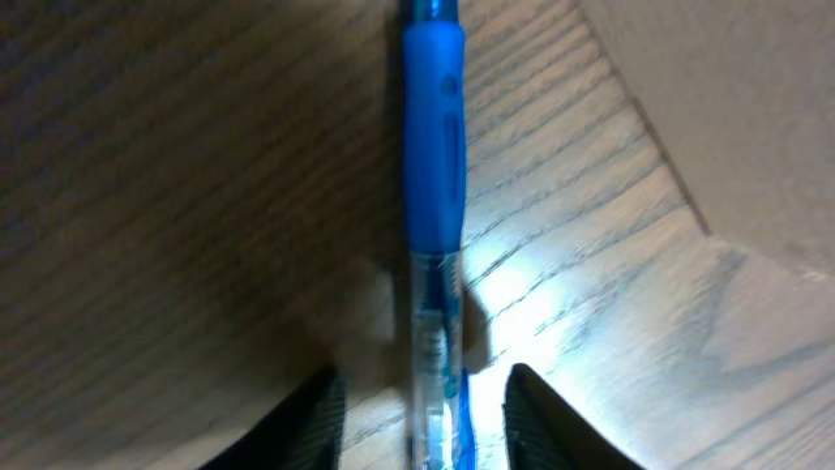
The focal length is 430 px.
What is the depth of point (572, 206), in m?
0.097
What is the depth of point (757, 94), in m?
0.065
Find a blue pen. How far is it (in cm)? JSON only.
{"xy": [433, 34], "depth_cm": 7.2}
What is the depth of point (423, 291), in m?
0.084
